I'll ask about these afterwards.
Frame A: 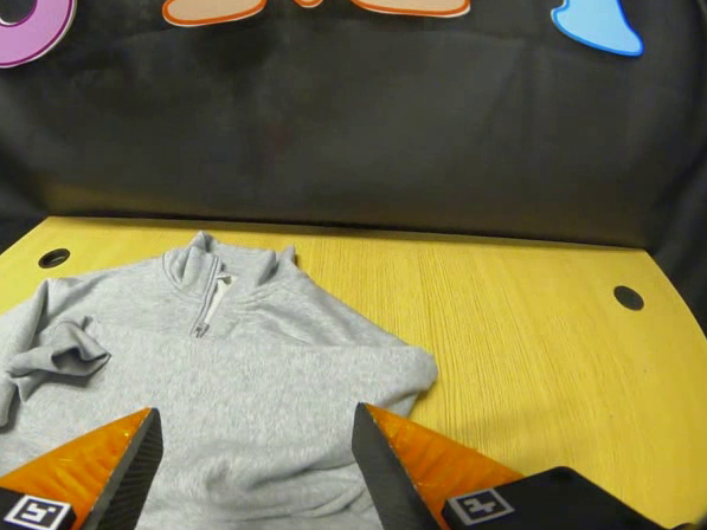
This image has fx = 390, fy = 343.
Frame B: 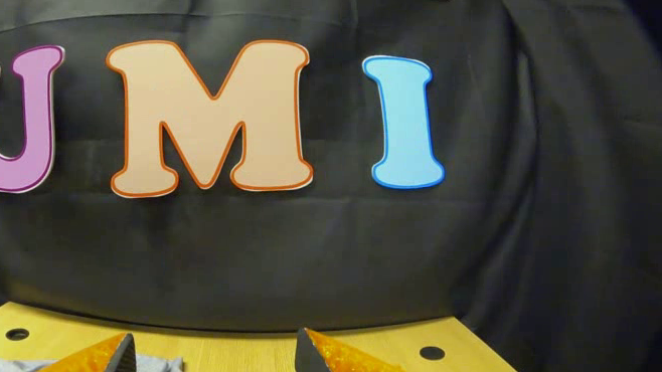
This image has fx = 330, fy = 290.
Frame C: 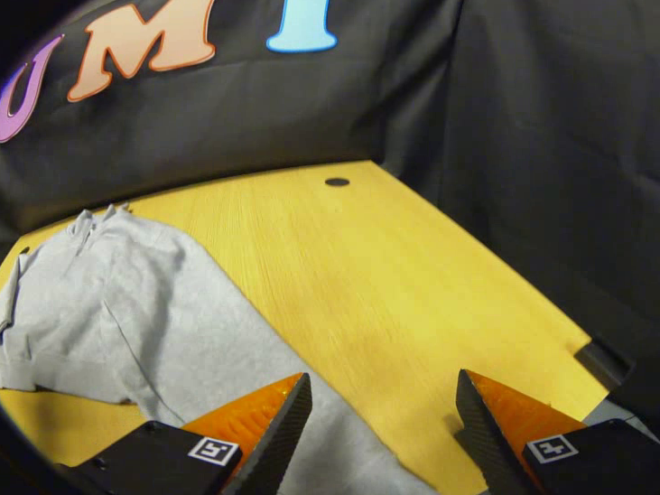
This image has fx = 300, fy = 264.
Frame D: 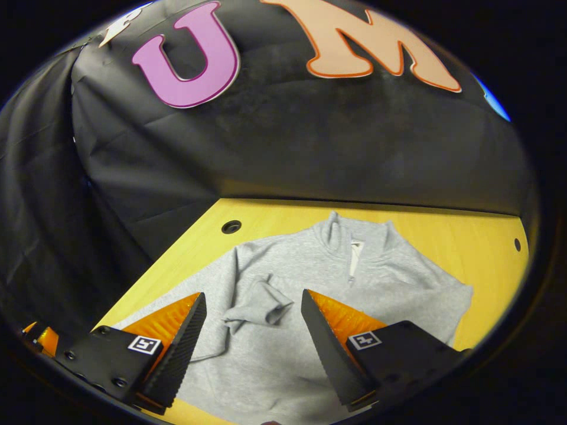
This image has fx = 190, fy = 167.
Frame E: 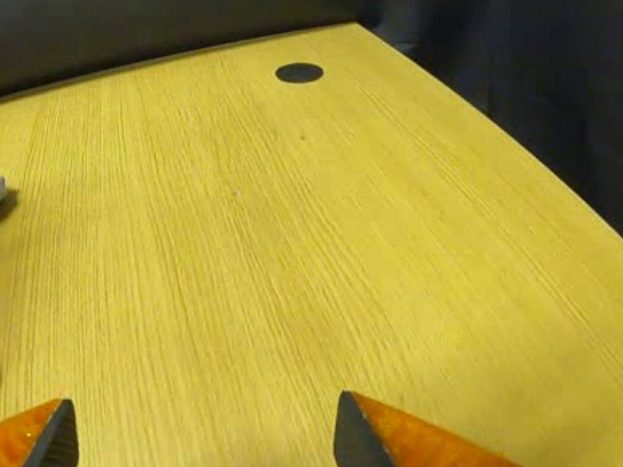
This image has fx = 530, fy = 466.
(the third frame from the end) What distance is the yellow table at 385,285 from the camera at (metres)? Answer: 0.352 m.
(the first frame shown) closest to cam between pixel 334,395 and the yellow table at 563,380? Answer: Pixel 334,395.
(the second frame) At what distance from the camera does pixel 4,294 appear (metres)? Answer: 0.396 m.
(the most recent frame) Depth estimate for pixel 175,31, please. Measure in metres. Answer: 0.611 m.
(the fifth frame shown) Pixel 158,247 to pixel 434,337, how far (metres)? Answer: 0.208 m.
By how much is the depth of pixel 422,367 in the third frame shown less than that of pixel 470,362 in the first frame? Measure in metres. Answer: 0.121 m.
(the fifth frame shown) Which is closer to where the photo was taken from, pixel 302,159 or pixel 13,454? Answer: Pixel 13,454.
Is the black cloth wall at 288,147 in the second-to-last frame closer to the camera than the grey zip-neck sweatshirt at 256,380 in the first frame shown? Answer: No.
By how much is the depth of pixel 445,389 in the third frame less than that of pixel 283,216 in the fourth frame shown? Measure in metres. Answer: 0.261 m.
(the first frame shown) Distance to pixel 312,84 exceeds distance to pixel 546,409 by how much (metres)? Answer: 0.093 m.
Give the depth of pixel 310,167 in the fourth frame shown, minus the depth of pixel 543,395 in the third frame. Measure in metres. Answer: 0.217 m.
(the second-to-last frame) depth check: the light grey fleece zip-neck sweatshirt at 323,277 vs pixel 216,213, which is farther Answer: Pixel 216,213.
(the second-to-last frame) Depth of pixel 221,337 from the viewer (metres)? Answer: 0.201 m.
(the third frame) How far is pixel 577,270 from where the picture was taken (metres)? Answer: 0.538 m.
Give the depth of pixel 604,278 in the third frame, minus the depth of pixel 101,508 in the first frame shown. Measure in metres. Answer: 0.409 m.
